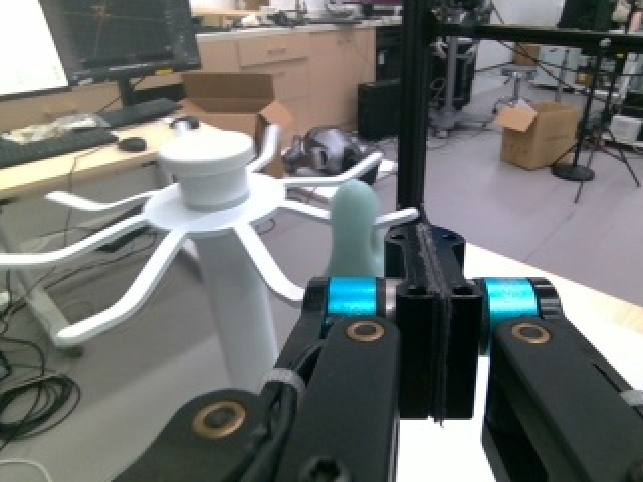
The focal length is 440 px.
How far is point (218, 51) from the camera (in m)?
2.551
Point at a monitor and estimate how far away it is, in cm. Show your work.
Location: (125, 41)
Edge pixels: (59, 52), (197, 52)
Span in pixels = 197 - 59 = 138 px
Physical span ≈ 49.1 cm
Distance = focal length · physical span / span in pixels = 440 · 49.1 / 138 = 156.6 cm
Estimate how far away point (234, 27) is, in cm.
281.1
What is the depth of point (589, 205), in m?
2.553
